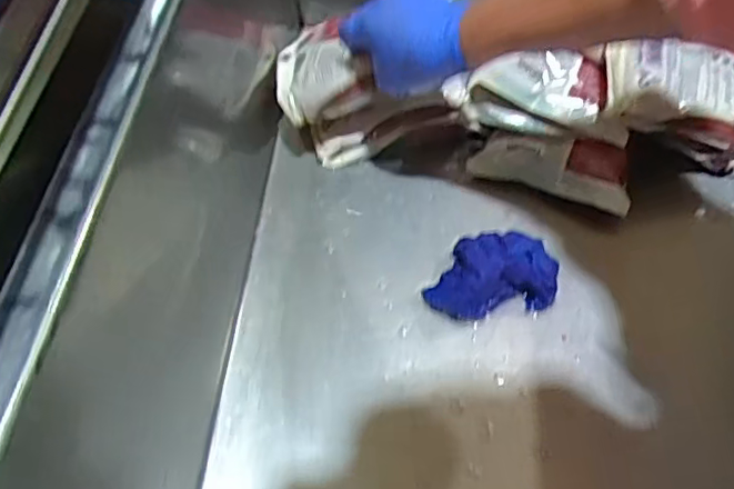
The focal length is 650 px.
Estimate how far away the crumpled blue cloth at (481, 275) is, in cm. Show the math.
Opposite edges: (422, 291), (558, 273)
Physical size ≈ 11.2 cm
Apparent size = √((558 − 422)² + (291 − 273)²) = 137 px
Distance from the camera = focal length × physical size ÷ apparent size = 650 × 11.2 ÷ 137 = 53.1 cm
